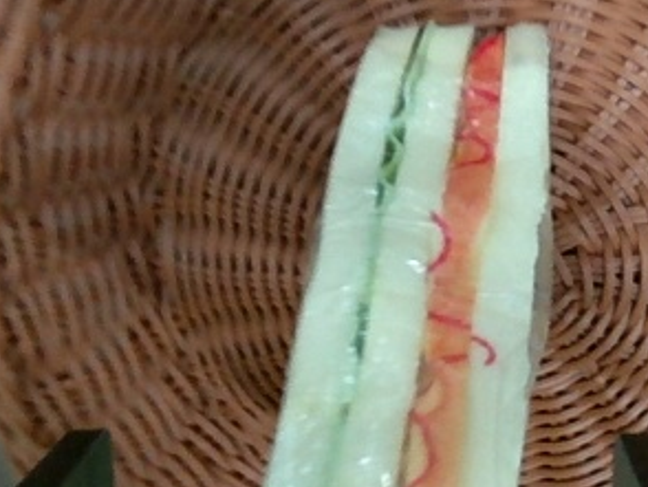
### the depth at the sandwich at (426, 360)?
17.6 cm

### I'd like to know the distance between the sandwich at (426, 360) and point (258, 435).
12.5 cm

### How far away does point (258, 435) sit from the point where this was shot?
28.7 cm

### Can you tell me whether point (9, 67) or point (175, 311) is closer to the camera?
point (9, 67)

